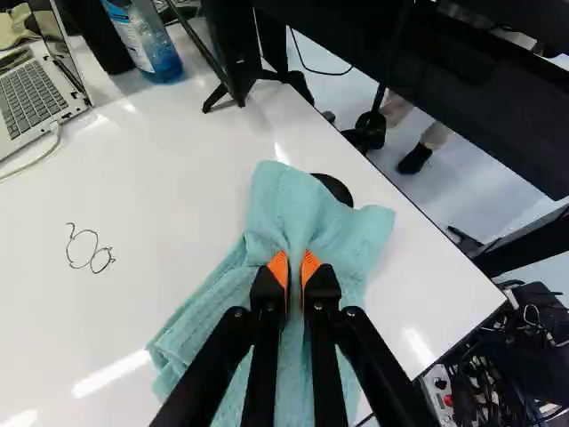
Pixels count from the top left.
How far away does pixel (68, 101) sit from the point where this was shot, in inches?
14.0 inches.
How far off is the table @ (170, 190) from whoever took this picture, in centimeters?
27.1 centimeters.
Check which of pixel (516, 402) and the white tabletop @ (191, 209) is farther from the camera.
Pixel (516, 402).
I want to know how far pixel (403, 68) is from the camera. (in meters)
0.316 meters.
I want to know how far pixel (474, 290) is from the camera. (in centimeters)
20.2 centimeters.
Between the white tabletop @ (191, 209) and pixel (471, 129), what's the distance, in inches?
15.0 inches.
